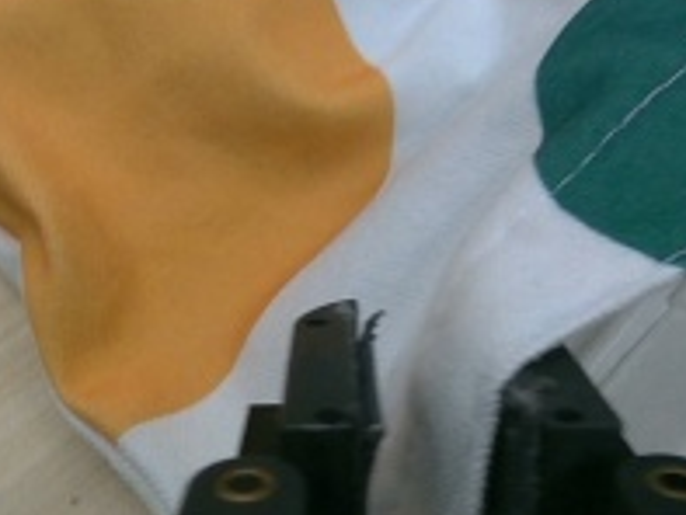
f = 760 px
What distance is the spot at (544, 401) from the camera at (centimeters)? Approximately 7.8 centimeters
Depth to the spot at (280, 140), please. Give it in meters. Approximately 0.175 meters
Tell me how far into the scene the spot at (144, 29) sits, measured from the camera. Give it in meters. Approximately 0.176 meters
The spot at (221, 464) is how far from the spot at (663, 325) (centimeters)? Approximately 10.4 centimeters
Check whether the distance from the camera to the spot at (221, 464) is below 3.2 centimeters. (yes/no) No
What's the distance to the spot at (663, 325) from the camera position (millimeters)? Approximately 145 millimeters
